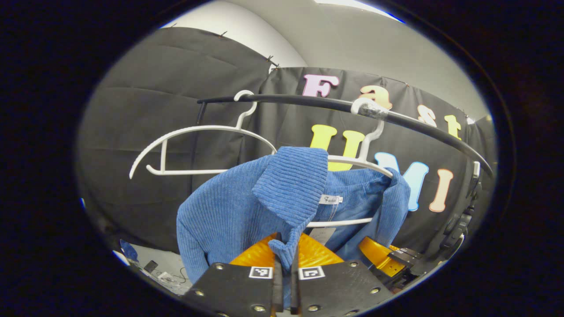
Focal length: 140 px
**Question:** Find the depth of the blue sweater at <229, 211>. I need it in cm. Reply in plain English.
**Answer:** I'd estimate 14.8 cm.

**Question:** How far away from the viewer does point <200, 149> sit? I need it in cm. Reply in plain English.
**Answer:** Around 83.6 cm.

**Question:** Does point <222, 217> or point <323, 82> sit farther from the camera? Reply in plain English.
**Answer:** It would be point <323, 82>.

